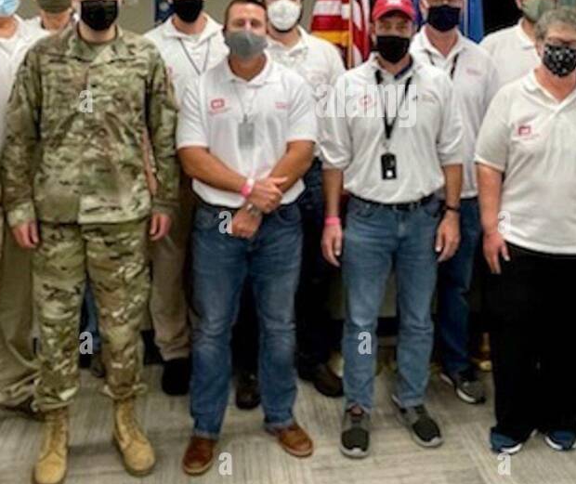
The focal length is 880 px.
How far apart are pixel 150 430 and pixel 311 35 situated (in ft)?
5.89

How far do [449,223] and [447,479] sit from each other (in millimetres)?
872

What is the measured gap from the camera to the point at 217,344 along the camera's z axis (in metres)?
3.05

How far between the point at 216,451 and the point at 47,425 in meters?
0.58

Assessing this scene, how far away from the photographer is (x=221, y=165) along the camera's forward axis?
292 cm

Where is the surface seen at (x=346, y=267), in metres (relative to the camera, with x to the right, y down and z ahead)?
(0.21, 0.09, 3.15)

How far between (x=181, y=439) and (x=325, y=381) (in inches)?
26.1

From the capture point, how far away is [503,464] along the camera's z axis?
3117mm

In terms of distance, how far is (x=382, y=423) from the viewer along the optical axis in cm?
347

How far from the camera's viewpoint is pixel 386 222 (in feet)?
10.1

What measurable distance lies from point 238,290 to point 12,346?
105 centimetres

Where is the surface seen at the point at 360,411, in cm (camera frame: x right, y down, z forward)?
(27, 61, 326)

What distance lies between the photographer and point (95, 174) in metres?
2.86

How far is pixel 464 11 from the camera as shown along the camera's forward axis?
413 cm

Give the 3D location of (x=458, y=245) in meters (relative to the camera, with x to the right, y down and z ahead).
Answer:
(0.67, 0.01, 3.41)

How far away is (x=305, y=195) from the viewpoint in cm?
351

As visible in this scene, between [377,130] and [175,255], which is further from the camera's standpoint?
[175,255]

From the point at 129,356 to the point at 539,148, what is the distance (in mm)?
1541

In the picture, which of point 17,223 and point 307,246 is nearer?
point 17,223

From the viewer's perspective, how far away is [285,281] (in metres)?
3.07
